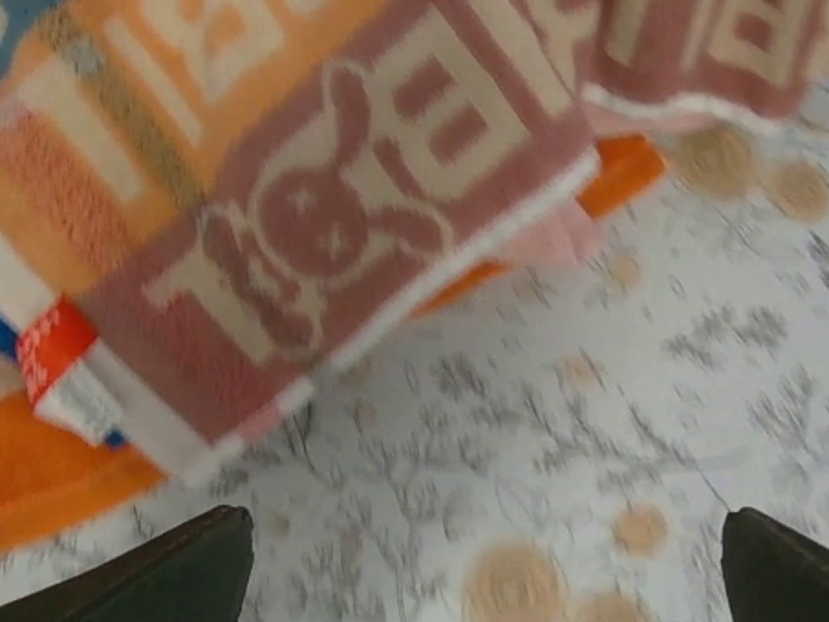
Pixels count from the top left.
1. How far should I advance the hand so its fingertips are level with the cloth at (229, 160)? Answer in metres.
0.125 metres in the pointing direction.
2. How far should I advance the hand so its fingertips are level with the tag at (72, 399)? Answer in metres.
0.068 metres in the pointing direction.
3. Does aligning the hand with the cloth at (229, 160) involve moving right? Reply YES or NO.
NO
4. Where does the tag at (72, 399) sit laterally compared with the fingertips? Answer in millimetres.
Looks like 120 millimetres left.
